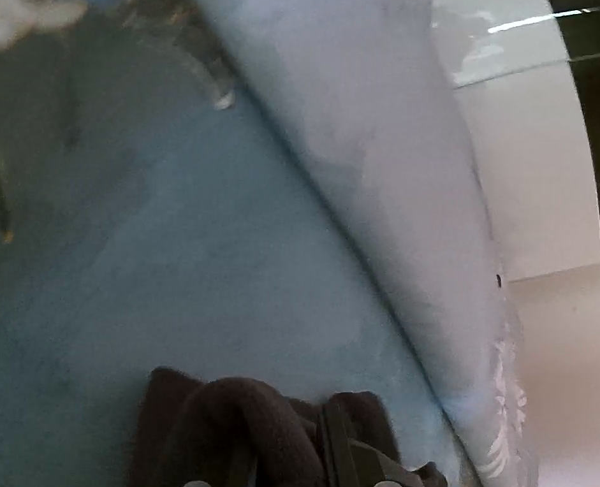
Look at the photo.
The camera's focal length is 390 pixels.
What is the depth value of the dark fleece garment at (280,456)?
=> Its depth is about 8.1 cm.
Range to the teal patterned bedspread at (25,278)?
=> Maybe 11.2 cm.
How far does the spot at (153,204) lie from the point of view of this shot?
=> It's 17.1 cm away.
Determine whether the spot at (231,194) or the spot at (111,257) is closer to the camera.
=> Should be the spot at (111,257).
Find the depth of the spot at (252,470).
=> The spot at (252,470) sits about 7.7 cm away.
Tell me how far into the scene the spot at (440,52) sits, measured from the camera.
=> I'd estimate 118.6 cm.
